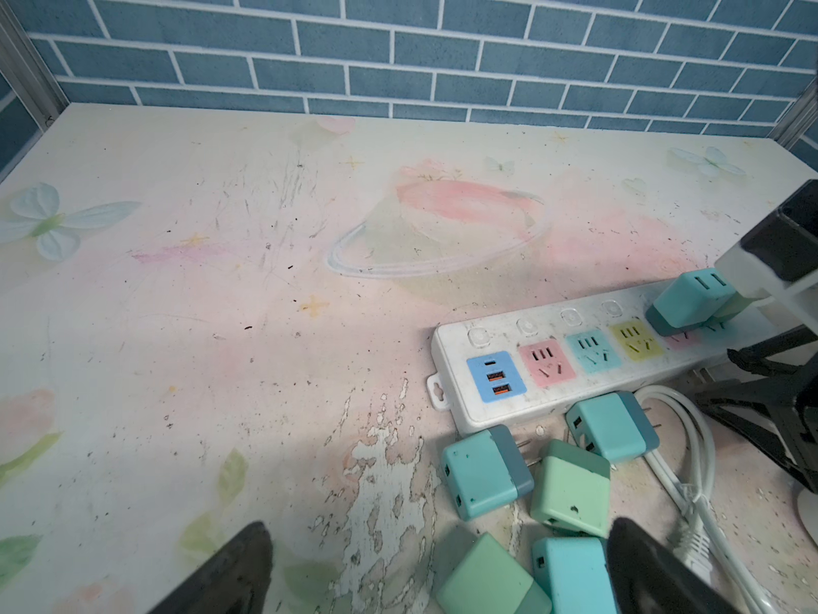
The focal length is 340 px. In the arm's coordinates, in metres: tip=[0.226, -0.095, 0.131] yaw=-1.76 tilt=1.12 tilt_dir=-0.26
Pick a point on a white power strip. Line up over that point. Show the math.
White power strip: pixel (519, 363)
Where the gripper would land: (400, 577)
Error right in the image: about 0.080 m
Error up in the image: about 0.120 m
Image right, in the arm's axes = (cos(yaw), sin(yaw)) = (cos(-1.76), sin(-1.76)) = (-0.188, -0.982)
Image up, in the arm's axes = (-sin(yaw), cos(yaw)) = (0.982, -0.188)
Move = error right * image right + error up * image up = 0.080 * (-0.188, -0.982) + 0.120 * (0.982, -0.188) = (0.103, -0.101) m
New position = tip + move = (0.226, -0.095) + (0.103, -0.101) = (0.329, -0.196) m
Distance to move = sqrt(0.103^2 + (-0.101)^2) = 0.144 m
Lined up already (within 0.02 m)? 0.144 >= 0.02, so no
